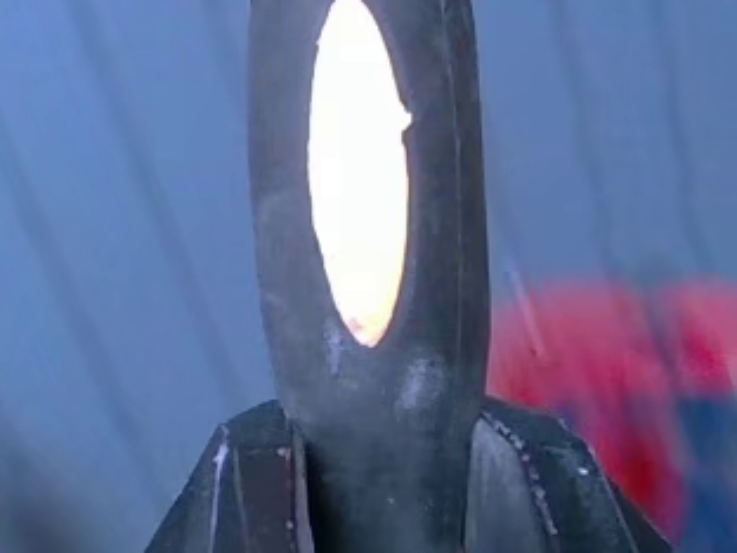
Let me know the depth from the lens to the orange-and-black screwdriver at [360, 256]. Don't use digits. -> eighty-seven millimetres
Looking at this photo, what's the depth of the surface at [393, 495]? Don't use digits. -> eighty-nine millimetres
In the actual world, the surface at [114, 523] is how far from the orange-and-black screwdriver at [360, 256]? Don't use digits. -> one hundred fifty-five millimetres
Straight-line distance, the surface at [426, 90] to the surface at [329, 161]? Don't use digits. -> eleven millimetres
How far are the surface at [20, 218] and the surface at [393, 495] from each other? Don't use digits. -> one hundred forty-four millimetres
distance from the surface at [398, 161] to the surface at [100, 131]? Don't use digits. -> one hundred thirty-four millimetres
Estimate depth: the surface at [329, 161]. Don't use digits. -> eighty-eight millimetres
